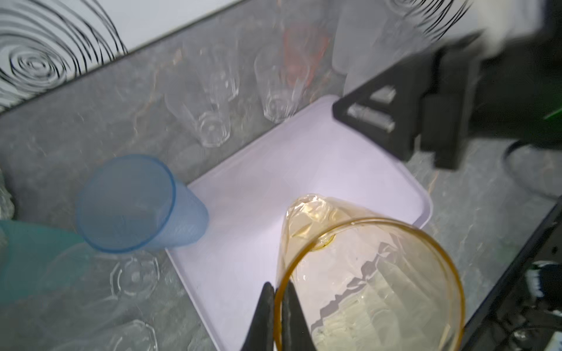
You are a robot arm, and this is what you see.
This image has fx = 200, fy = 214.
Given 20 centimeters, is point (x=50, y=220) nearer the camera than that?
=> No
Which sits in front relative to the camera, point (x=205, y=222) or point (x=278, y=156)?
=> Pretty sure it's point (x=205, y=222).
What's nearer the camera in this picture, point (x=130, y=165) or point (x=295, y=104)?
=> Point (x=130, y=165) is nearer.
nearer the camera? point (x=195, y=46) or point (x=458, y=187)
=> Point (x=458, y=187), it seems.
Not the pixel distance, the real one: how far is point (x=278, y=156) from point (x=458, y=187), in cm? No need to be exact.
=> roughly 32 centimeters
